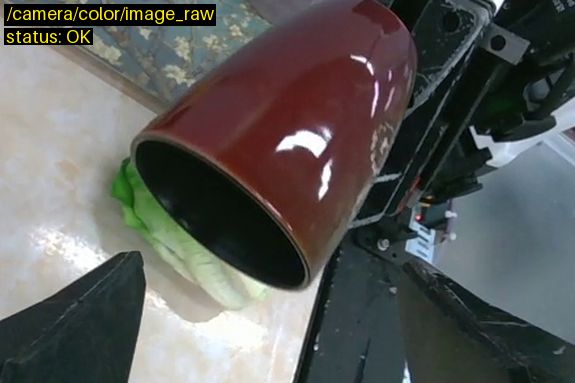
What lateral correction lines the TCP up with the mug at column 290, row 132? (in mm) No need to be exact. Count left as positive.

-7

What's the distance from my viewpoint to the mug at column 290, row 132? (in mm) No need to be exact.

149

